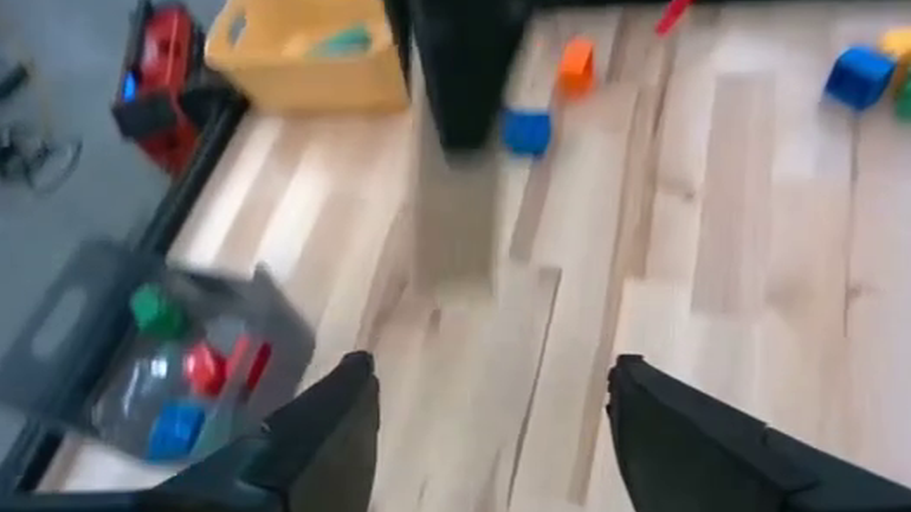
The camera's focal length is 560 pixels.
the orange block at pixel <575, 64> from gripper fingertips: 41.6 centimeters
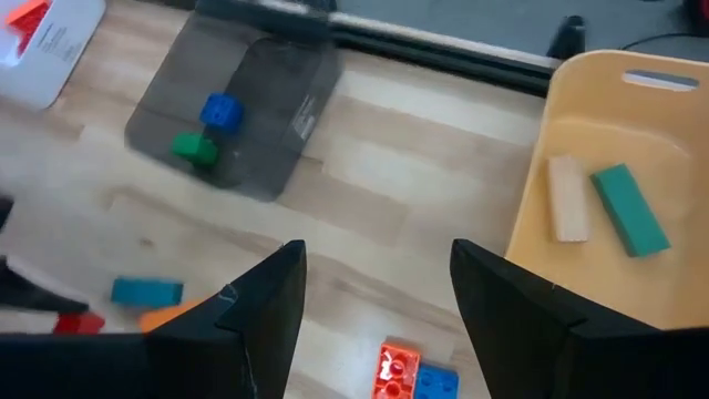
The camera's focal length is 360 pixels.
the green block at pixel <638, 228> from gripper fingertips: 27.2 centimeters
